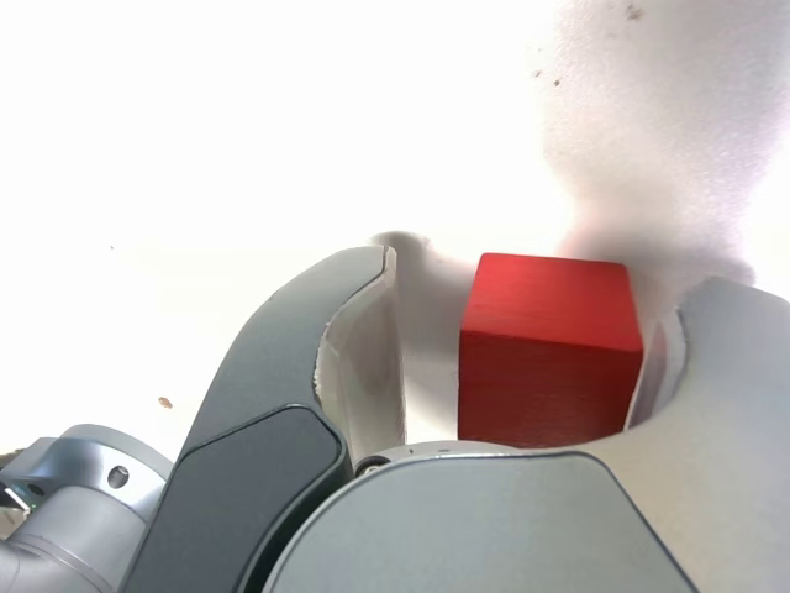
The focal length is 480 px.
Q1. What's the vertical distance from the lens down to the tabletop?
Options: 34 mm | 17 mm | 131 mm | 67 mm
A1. 131 mm

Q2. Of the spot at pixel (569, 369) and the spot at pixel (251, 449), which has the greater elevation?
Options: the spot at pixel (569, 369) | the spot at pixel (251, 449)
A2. the spot at pixel (251, 449)

